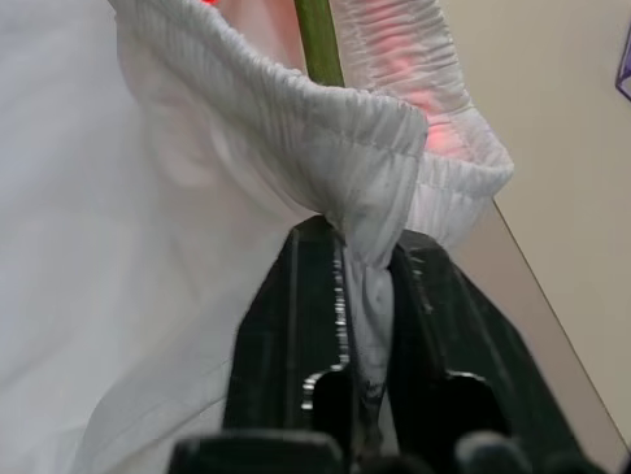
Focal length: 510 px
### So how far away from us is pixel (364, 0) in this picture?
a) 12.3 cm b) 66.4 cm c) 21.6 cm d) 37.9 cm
a

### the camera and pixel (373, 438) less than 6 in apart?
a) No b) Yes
b

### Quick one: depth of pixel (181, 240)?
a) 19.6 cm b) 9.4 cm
a

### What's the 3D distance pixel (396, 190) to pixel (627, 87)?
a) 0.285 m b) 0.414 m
b

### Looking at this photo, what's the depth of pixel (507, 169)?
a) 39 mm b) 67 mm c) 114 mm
c

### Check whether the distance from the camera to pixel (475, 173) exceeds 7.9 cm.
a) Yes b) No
a

